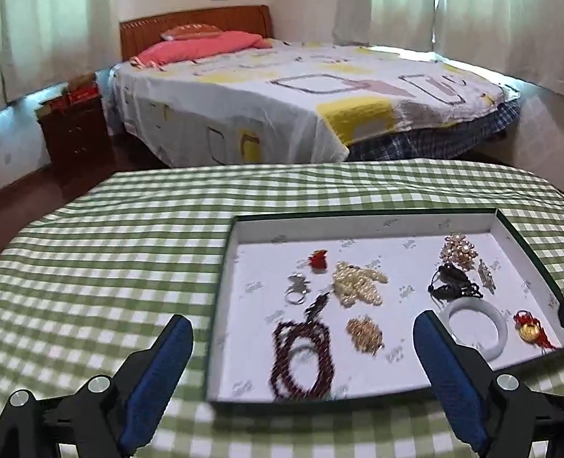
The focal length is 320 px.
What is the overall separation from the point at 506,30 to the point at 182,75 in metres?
1.55

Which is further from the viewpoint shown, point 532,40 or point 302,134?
point 532,40

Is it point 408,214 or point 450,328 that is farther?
point 408,214

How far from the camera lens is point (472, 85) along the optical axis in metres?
1.13

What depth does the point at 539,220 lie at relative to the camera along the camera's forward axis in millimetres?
369

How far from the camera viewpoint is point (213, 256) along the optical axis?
35.0 centimetres

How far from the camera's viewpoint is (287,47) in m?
2.00

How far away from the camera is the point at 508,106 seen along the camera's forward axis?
1.16 metres

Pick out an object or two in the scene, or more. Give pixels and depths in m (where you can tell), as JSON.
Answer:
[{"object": "bed", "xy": [299, 105], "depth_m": 0.598}, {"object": "wooden nightstand", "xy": [74, 130], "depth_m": 1.638}, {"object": "pearl brooch", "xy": [459, 248], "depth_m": 0.332}, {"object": "ring", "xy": [297, 294]}, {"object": "black cord pendant", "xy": [452, 280]}, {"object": "white jade bangle", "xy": [479, 328]}]

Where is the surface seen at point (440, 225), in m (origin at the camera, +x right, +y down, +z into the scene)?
(0.192, -0.005, 0.352)

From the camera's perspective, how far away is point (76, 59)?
1634 millimetres

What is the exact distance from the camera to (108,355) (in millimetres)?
245

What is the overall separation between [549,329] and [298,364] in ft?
0.84

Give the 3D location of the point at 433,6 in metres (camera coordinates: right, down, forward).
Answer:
(0.855, -1.313, 1.363)

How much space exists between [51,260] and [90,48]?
2.11 m

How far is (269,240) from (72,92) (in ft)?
6.61

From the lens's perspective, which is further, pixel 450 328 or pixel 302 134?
pixel 302 134

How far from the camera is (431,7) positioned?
53.84 inches
